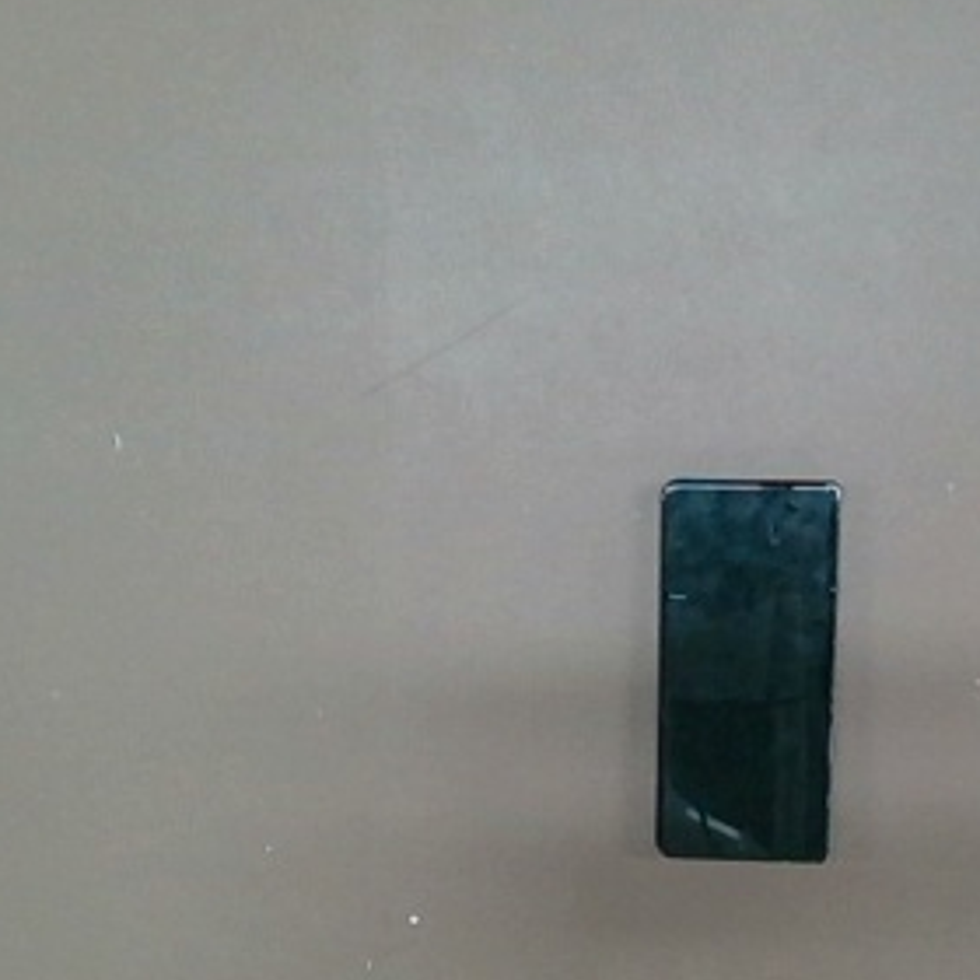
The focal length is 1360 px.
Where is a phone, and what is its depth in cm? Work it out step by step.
Location: (750, 673)
Edge pixels: (745, 858), (750, 480)
Size in pixels = sqrt((750 - 745)^2 + (858 - 480)^2) = 378 px
Physical size ≈ 15.7 cm
Distance = focal length * physical size / size in pixels = 1360 * 15.7 / 378 = 56.5 cm
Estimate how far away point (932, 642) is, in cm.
55.7
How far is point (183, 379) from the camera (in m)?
0.553
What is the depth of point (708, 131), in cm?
53.3
